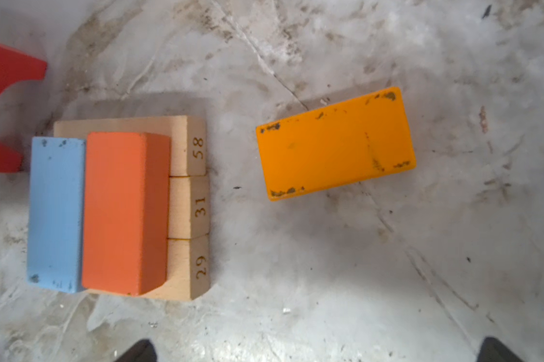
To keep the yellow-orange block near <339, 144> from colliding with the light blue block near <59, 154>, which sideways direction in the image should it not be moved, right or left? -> left
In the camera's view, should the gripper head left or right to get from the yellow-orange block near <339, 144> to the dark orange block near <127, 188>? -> left
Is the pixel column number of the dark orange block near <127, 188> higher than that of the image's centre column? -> no
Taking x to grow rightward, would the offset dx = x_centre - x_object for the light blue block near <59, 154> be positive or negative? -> positive
